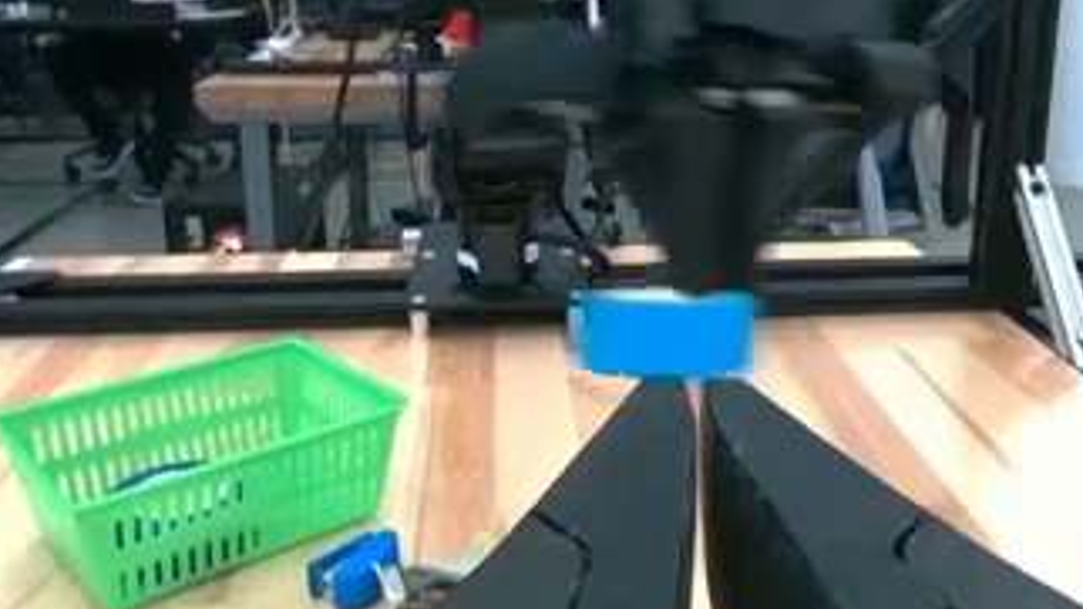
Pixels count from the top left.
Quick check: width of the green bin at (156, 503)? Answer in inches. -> 6.1
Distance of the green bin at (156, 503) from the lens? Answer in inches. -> 16.9
